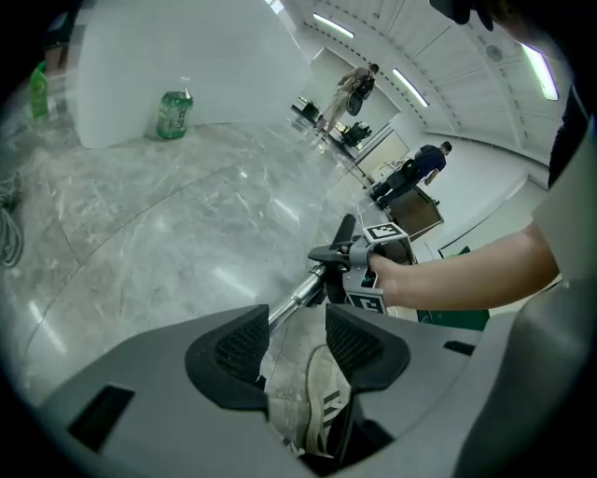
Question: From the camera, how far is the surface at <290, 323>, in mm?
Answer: Around 295mm.

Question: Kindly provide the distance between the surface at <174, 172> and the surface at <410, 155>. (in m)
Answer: My estimate is 5.460m.

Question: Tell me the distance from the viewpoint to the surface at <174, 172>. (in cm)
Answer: Close to 29.1cm.

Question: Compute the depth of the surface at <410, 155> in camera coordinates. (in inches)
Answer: About 131.5in from the camera.

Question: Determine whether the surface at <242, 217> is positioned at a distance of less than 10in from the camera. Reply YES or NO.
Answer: NO.

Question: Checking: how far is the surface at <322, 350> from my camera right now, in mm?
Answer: That's 297mm.

